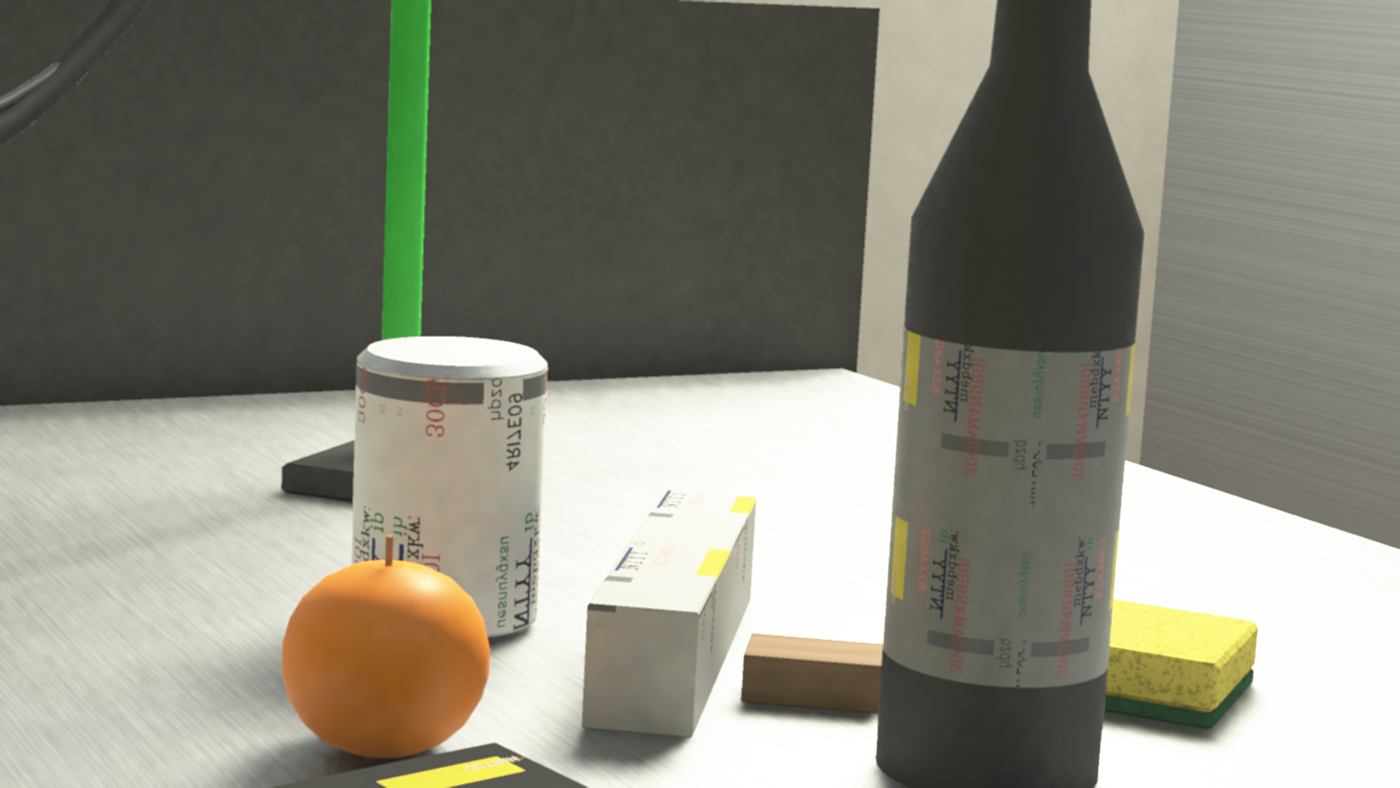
Q: nearer the camera? the spot at pixel (254, 172) or the spot at pixel (767, 741)
A: the spot at pixel (767, 741)
Q: Say which is nearer to the lens: the spot at pixel (104, 229) or the spot at pixel (1337, 10).
A: the spot at pixel (104, 229)
Q: In this photo, does the can @ (454, 467) lie less than 39 cm from the point the shot was taken from? Yes or no?
A: no
Q: Find the depth of the spot at pixel (410, 97).
A: approx. 118.9 cm
Q: What is the depth value of the block @ (812, 672)?
A: approx. 89.2 cm
Q: Find the distance between the block @ (812, 672) and the can @ (454, 467).
A: approx. 15.7 cm
Q: Could you check if the box @ (669, 615) is closer to the camera than 100 cm? Yes or no?
A: yes
